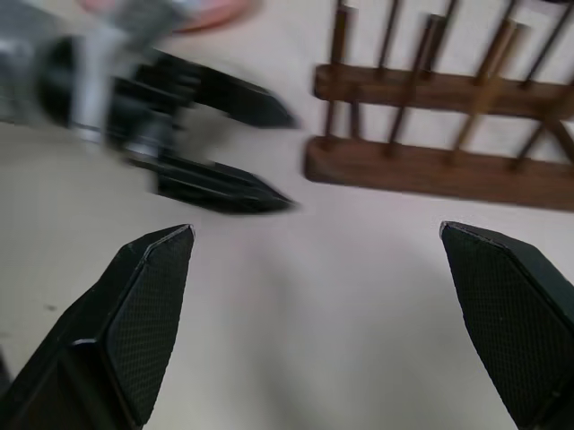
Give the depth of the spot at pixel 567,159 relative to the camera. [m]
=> 0.229 m or so.
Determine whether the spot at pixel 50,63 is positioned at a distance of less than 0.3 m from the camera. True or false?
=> true
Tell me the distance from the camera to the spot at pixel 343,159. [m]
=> Looks like 0.223 m.
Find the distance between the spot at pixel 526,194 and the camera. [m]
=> About 0.210 m.
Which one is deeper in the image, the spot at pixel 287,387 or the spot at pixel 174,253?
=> The spot at pixel 287,387, it's more distant.
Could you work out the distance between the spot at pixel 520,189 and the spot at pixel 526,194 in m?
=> I'd say 0.005 m.
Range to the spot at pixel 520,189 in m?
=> About 0.209 m from the camera.
